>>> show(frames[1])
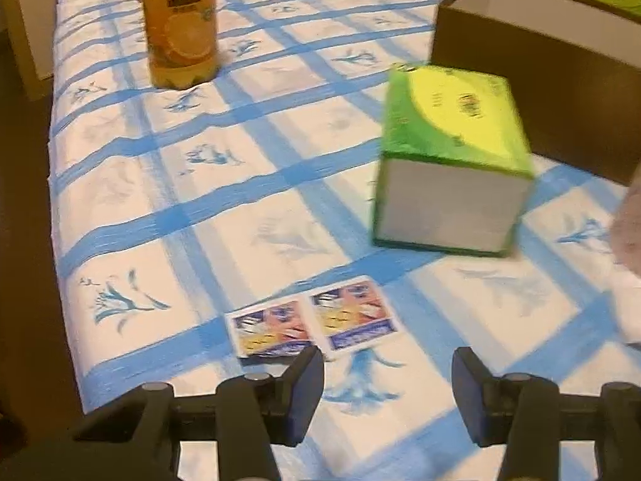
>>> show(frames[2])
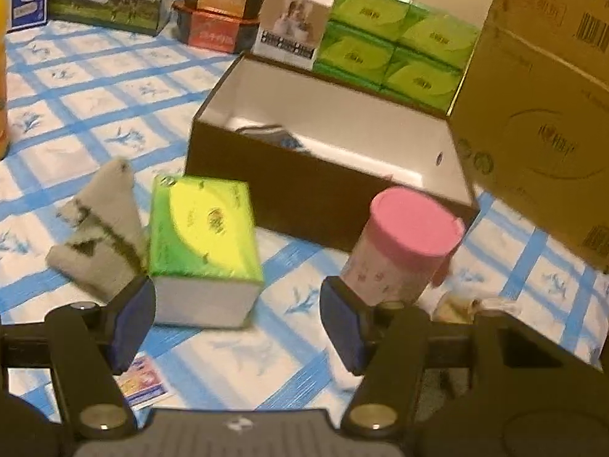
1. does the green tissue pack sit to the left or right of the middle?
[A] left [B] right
[A] left
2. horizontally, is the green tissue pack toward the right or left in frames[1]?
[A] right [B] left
[A] right
